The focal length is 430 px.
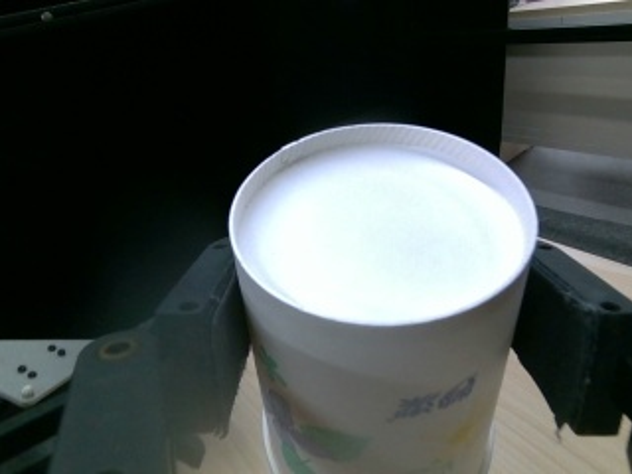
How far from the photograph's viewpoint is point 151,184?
0.70 m

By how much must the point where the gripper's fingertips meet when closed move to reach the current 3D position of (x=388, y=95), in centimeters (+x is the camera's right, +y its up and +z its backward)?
(15.5, 33.9, -88.9)

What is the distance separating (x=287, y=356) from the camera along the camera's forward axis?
0.236ft

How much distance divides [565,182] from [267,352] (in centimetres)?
215.8

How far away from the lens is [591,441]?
0.977ft

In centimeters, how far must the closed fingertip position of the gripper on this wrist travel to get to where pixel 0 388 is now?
24.7

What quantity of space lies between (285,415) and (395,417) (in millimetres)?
23

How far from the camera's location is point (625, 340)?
6.7cm

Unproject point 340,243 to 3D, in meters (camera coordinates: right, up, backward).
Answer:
(0.005, -0.001, -0.078)

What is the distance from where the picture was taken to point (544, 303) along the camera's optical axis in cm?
8.0

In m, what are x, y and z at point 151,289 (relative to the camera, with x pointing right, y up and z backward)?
(-0.277, -0.088, -0.738)

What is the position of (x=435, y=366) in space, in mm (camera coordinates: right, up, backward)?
(19, -20, -66)

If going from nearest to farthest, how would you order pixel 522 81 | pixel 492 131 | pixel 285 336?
pixel 285 336
pixel 492 131
pixel 522 81

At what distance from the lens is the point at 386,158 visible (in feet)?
0.30

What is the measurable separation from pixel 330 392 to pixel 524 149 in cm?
240.6

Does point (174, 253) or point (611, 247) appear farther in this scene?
point (611, 247)

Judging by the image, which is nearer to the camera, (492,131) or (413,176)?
(413,176)

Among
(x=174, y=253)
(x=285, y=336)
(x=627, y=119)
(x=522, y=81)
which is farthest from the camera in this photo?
(x=522, y=81)

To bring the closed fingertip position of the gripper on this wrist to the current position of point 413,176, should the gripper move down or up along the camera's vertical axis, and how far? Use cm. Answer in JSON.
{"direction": "up", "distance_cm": 1.9}

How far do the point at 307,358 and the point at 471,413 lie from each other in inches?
1.34

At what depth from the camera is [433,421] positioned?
74 millimetres

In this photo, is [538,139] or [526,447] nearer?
[526,447]

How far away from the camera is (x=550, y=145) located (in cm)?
172.5

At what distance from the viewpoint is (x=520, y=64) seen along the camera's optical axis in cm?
166.3

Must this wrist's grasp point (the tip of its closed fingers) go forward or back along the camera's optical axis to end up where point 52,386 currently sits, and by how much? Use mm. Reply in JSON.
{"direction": "forward", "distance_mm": 146}

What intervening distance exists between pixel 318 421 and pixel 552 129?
6.342ft

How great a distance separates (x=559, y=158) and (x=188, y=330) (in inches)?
94.03
